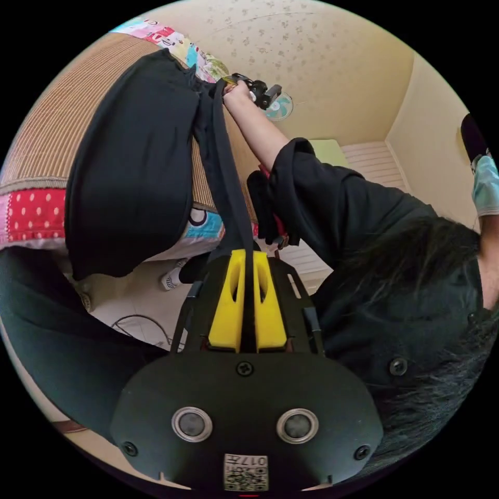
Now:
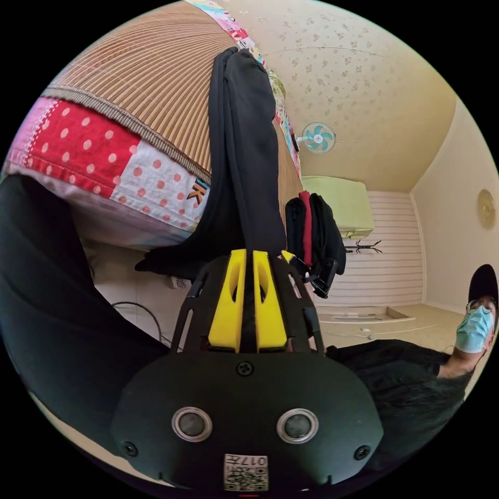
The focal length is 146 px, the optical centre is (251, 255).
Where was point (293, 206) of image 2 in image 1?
[255, 180]
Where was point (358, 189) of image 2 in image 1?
[331, 146]
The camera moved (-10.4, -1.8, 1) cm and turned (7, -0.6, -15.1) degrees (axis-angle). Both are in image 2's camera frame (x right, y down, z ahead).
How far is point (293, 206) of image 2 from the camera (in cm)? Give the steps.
In image 1: (255, 180)
Lens distortion: too large to triangulate
Estimated depth ≈ 59.6 cm
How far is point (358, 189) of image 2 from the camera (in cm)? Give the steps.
In image 1: (331, 146)
Lens distortion: too large to triangulate
Estimated depth ≈ 176.0 cm
